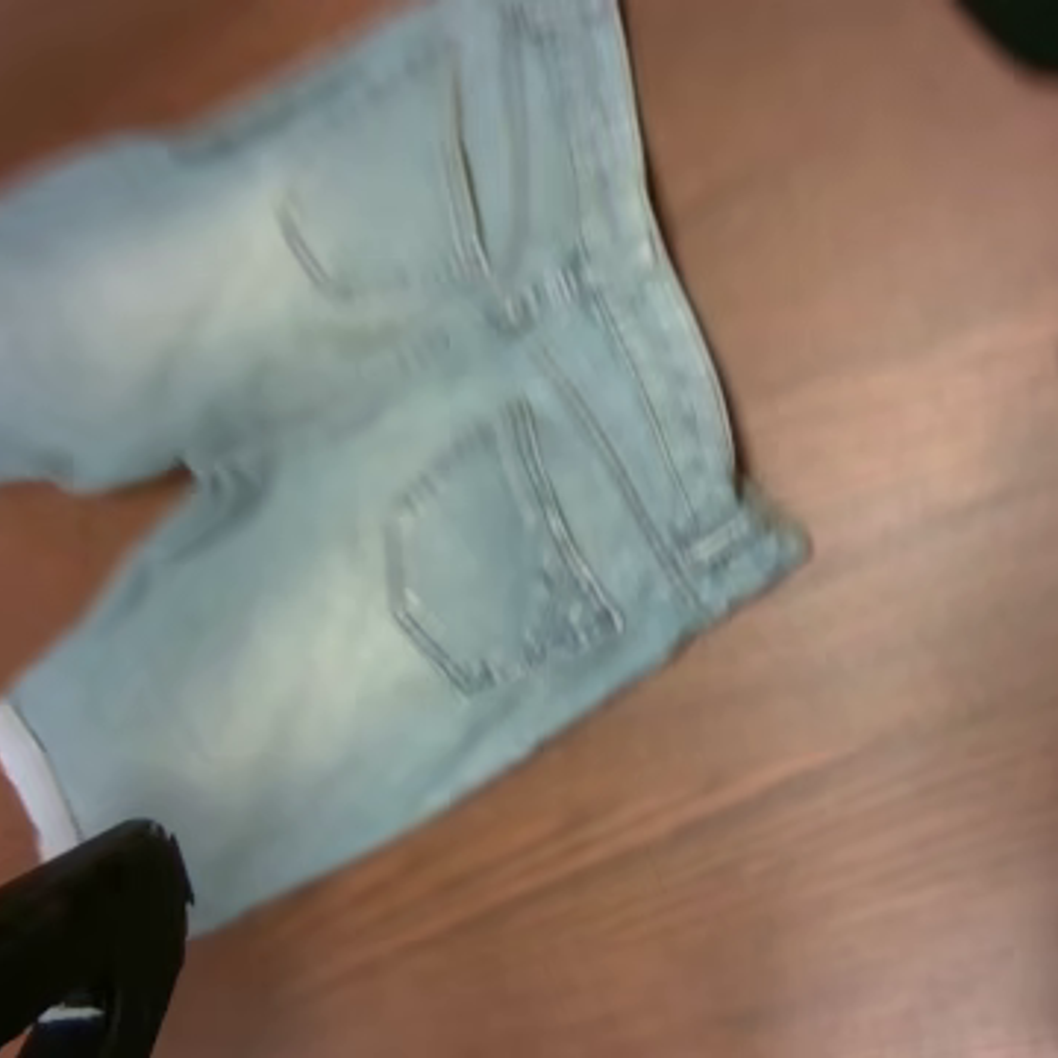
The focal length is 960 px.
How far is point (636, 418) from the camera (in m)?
0.488
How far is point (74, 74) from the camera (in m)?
0.648
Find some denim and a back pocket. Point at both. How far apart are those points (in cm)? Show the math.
Denim: pixel (321, 298), depth ≈ 56.6 cm
Back pocket: pixel (504, 612), depth ≈ 51.2 cm
Difference across the image ≈ 21.5 cm
Depth difference = 56.6 − 51.2 = 5.4 cm
Distance = √(difference across the image² + depth difference²) = √(21.5² + 5.4²) = 22.2 cm
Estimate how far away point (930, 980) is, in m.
0.428
